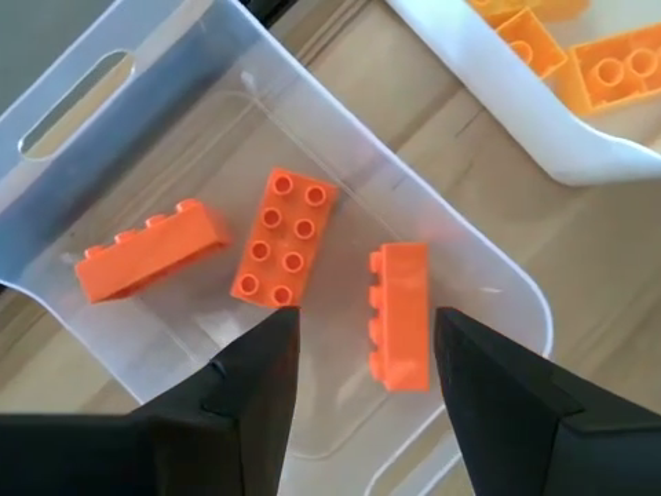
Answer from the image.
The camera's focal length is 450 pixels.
depth from camera for the spot at pixel [53, 291]
I need it in meters.
=> 0.196 metres
Give me the range from the camera to the spot at pixel [300, 148]. I need it in meters.
=> 0.231 metres
Say how far the spot at pixel [647, 404] is from the spot at pixel [103, 97]. I need it in meters.
=> 0.292 metres
Who is nearer to the camera, the spot at pixel [103, 97] or the spot at pixel [614, 404]?
=> The spot at pixel [614, 404]
Is the gap between the camera and the spot at pixel [408, 237] smaller than 0.09 metres?
=> No
How far off is the spot at pixel [647, 404] from whoever took this picture? I need it in meters.
=> 0.217 metres
